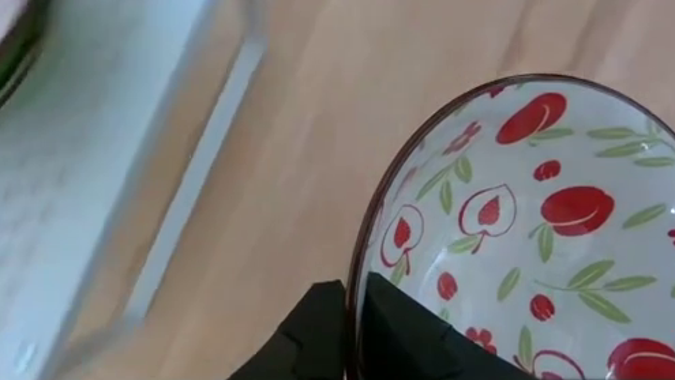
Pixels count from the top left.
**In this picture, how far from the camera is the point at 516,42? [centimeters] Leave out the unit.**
37.0

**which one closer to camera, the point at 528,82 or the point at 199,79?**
point at 528,82

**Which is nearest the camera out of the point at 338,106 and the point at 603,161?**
point at 603,161

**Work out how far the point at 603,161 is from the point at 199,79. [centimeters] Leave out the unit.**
27.9

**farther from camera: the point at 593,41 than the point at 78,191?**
Yes.

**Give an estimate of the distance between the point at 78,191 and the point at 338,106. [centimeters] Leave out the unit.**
21.5

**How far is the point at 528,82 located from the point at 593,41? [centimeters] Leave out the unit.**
31.7

